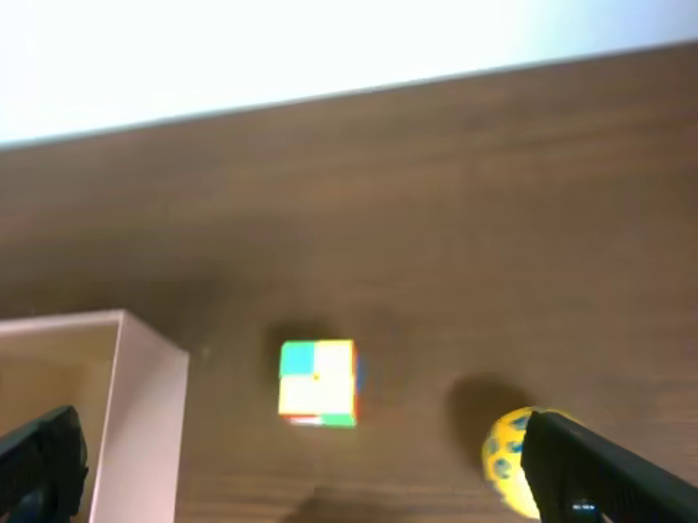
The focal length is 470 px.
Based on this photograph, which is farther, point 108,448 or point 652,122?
point 652,122

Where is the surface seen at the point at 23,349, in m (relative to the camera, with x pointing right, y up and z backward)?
(-0.258, -0.070, -0.353)

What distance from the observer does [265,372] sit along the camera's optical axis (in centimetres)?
38.3

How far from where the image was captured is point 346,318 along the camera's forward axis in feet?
1.30

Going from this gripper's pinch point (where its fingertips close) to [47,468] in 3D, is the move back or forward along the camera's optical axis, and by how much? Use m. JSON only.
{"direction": "back", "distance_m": 0.017}

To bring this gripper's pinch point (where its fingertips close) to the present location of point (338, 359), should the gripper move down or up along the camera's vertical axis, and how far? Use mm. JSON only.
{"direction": "down", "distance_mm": 34}

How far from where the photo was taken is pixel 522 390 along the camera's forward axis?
35.6 cm

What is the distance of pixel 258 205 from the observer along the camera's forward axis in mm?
463

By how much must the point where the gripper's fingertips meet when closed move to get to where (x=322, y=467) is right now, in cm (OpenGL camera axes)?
(-1.2, -11.6, -25.0)

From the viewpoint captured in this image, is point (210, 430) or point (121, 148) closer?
point (210, 430)

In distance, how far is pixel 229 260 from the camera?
17.20 inches

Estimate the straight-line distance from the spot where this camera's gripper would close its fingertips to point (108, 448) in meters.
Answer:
0.23

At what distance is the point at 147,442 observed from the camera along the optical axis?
1.026 ft

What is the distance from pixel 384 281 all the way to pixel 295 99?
0.815 feet

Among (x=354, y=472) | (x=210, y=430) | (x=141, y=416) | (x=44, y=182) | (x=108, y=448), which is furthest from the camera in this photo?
(x=44, y=182)

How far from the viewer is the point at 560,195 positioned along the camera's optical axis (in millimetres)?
428

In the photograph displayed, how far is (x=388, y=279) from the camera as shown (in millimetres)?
409

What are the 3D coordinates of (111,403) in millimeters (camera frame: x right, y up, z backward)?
(-145, -87, -276)

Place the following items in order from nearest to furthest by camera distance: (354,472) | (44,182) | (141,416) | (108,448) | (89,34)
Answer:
(108,448) → (141,416) → (354,472) → (89,34) → (44,182)

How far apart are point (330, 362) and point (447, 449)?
105mm

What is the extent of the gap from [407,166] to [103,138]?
36.1 centimetres

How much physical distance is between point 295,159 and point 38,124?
0.33 meters

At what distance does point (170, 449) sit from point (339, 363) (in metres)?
0.15

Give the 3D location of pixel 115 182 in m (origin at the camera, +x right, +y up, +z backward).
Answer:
(-0.260, 0.088, -0.504)

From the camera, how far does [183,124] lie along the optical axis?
531mm

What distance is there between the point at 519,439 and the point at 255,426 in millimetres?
192

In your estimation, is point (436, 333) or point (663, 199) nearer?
point (436, 333)
